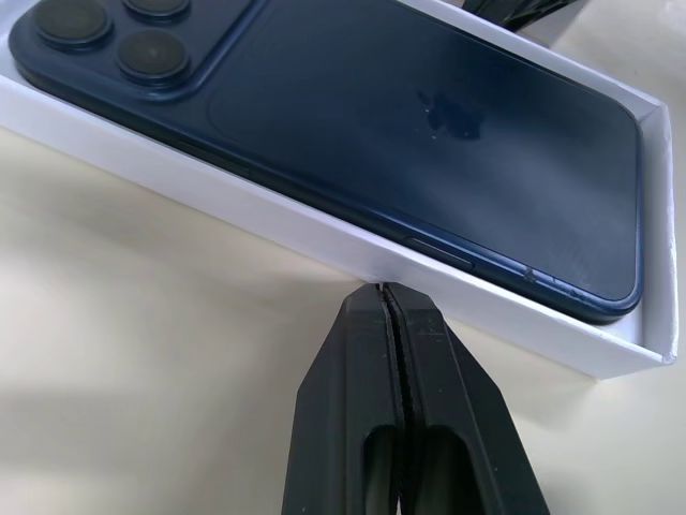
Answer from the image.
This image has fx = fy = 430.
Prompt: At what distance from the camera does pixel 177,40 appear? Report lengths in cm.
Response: I'd estimate 9.5 cm.

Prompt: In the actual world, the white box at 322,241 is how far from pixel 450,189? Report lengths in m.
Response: Somewhere around 0.032 m.

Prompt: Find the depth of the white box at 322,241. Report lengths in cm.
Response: The white box at 322,241 sits about 9.5 cm away.

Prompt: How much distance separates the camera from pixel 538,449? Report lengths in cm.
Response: Estimated at 10.1 cm.

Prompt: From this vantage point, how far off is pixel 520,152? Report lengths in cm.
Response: Around 11.1 cm.

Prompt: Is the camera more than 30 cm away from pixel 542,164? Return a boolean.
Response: False

